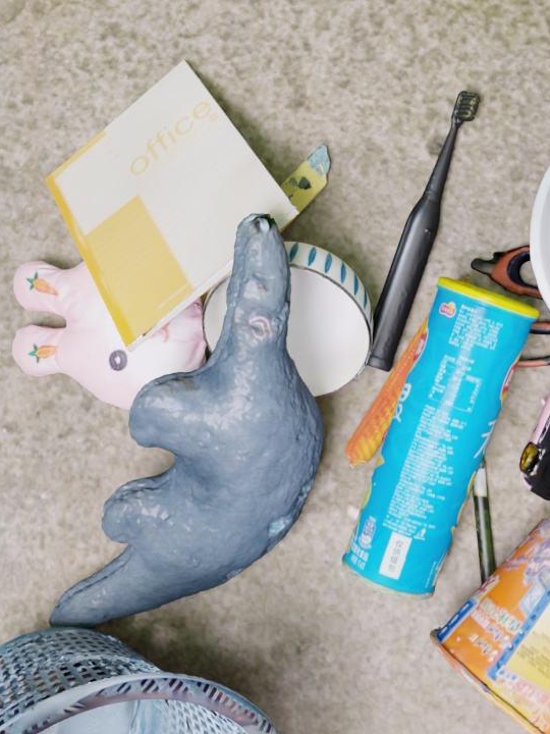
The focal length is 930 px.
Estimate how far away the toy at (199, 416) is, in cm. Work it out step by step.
Opposite edges: (262, 215), (105, 623)
Physical size parallel to the image plane ~ 29.7 cm
Size in pixels = sqrt((262 - 105)**2 + (623 - 215)**2) = 437 px
Distance from the camera = focal length * physical size / size in pixels = 930 * 29.7 / 437 = 63.2 cm
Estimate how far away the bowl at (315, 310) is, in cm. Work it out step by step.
Opposite edges: (202, 322), (372, 322)
Physical size parallel to the image plane ~ 12.0 cm
Size in pixels = 372 - 202 = 170 px
Distance from the camera = focal length * physical size / size in pixels = 930 * 12.0 / 170 = 65.6 cm
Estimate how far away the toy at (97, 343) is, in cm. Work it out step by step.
Opposite edges: (14, 295), (205, 356)
Physical size parallel to the image plane ~ 14.8 cm
Size in pixels = sqrt((205 - 14)**2 + (356 - 295)**2) = 201 px
Distance from the camera = focal length * physical size / size in pixels = 930 * 14.8 / 201 = 68.5 cm
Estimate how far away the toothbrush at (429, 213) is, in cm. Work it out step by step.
Opposite edges: (466, 91), (374, 368)
Physical size parallel to the image plane ~ 21.2 cm
Size in pixels = sqrt((466 - 374)**2 + (368 - 91)**2) = 292 px
Distance from the camera = focal length * physical size / size in pixels = 930 * 21.2 / 292 = 67.5 cm
